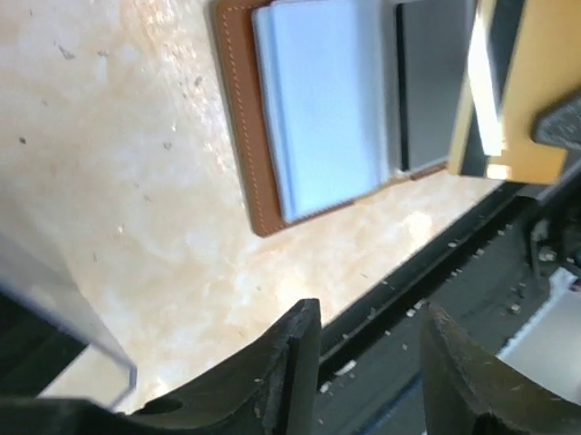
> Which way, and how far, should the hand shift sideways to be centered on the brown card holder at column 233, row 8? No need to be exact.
The lateral shift required before the jaws line up with the brown card holder at column 233, row 8 is 5 centimetres to the left.
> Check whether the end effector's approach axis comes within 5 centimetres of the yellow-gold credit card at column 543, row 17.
No.
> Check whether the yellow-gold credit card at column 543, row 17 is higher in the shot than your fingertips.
Yes.
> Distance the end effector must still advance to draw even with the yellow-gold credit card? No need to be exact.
Depth-wise, along the approach, the yellow-gold credit card lies in front of the fingers by 12 centimetres.
